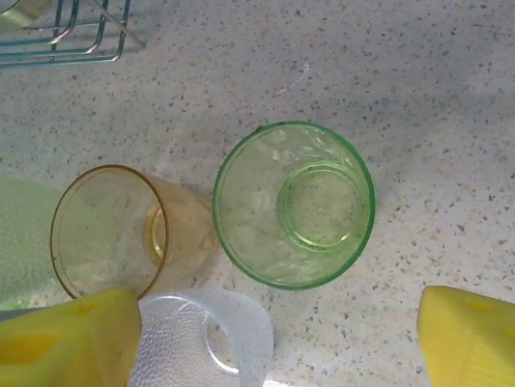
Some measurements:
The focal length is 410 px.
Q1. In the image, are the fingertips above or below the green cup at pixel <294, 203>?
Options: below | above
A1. below

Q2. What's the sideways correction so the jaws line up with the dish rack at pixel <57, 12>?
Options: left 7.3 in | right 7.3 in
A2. left 7.3 in

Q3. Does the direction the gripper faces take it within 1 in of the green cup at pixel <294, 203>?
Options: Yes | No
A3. No

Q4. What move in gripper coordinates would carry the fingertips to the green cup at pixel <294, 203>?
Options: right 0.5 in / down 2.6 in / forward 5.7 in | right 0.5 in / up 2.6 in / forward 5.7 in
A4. right 0.5 in / down 2.6 in / forward 5.7 in

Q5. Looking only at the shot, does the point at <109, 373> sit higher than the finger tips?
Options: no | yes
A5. no

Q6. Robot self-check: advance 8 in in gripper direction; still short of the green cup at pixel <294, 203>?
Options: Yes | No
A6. No

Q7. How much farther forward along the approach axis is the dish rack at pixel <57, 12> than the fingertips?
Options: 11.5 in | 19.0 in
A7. 11.5 in

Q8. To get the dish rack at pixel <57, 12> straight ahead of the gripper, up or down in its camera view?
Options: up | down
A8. up

